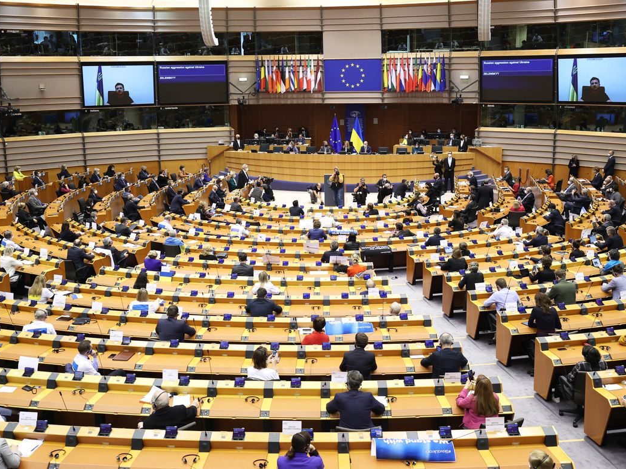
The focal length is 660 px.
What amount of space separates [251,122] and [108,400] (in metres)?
32.2

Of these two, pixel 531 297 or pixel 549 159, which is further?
pixel 549 159

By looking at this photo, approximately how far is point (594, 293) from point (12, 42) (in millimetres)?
29300

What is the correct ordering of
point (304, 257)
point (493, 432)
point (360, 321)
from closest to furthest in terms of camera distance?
point (493, 432)
point (360, 321)
point (304, 257)

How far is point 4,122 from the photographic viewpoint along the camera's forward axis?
105 ft

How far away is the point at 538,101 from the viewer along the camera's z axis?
32447 millimetres

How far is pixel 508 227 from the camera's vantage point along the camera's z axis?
64.1 feet

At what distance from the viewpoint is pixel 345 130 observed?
38.8 m

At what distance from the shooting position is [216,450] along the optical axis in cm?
815

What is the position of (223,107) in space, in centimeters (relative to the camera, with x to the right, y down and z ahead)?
(-503, -713, 3711)

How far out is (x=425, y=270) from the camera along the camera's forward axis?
16.7 meters

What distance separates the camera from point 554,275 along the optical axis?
1455 cm

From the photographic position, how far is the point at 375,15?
35.0 meters

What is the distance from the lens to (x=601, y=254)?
16.8 metres

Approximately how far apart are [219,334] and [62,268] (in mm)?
6691

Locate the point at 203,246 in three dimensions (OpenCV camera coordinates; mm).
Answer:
(-3035, 326, 18333)

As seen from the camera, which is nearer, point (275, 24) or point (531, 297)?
point (531, 297)

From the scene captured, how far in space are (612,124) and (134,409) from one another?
28.2 m

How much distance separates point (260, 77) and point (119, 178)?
36.2 feet

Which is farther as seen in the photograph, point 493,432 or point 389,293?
point 389,293

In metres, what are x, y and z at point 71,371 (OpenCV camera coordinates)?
(-3.79, 2.16, 10.34)

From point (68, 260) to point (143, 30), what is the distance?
2132 centimetres

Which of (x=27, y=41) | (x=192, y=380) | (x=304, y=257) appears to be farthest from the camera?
(x=27, y=41)
